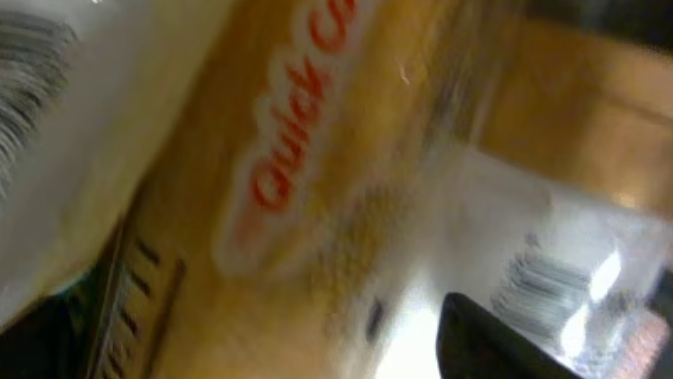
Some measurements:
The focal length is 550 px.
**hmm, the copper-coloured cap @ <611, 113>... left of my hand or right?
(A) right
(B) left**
A

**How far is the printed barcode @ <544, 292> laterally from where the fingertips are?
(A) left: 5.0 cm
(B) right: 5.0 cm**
B

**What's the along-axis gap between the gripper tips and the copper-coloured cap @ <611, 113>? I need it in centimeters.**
1.4 cm.

